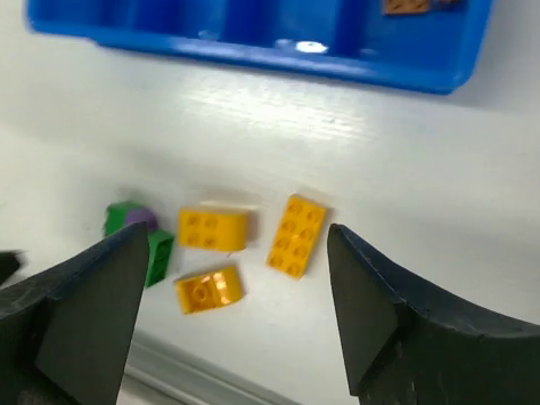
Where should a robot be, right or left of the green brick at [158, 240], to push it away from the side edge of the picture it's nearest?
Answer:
left
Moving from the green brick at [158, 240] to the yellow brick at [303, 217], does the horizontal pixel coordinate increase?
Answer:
yes
